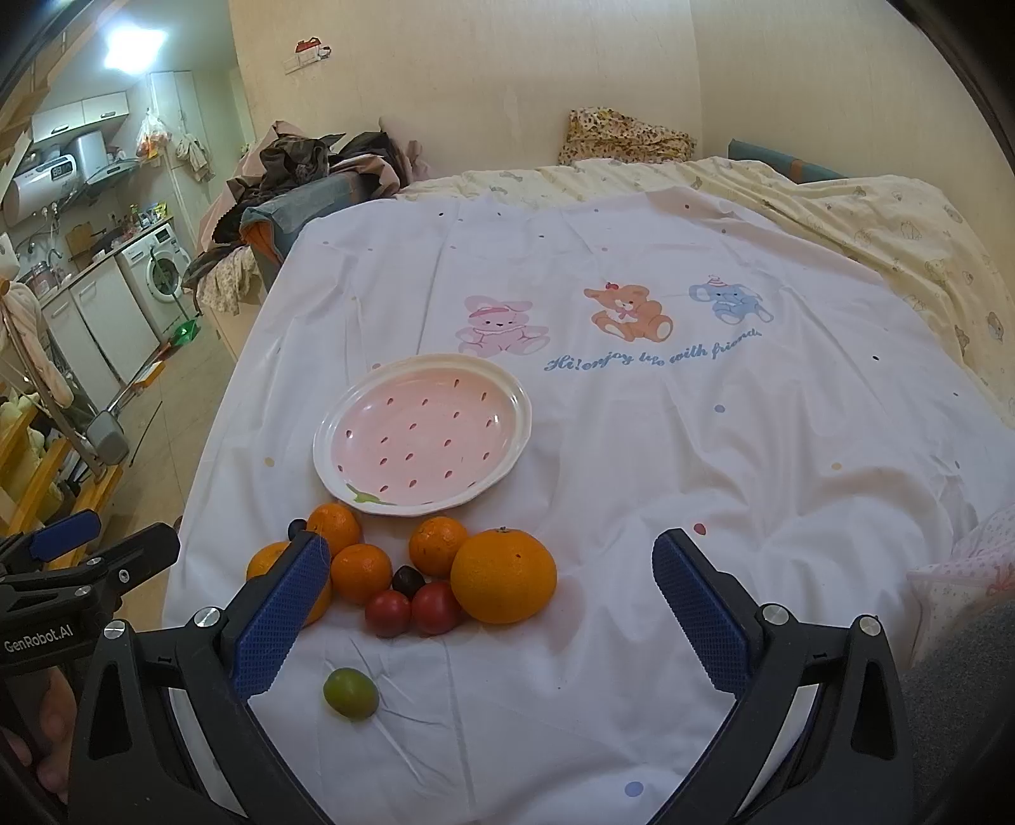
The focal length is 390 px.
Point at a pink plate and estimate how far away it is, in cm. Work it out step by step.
Position in the image: (508, 437)
Edges: (314, 464), (531, 406)
Span in pixels = √((531 - 314)² + (464 - 406)²) = 225 px
Real span ≈ 19.8 cm
Depth = focal length · real span / span in pixels = 390 · 19.8 / 225 = 34.3 cm
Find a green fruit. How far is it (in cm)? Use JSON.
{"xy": [349, 692], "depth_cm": 16.8}
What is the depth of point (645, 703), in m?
0.161
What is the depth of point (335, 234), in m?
0.614
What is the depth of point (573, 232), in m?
0.676
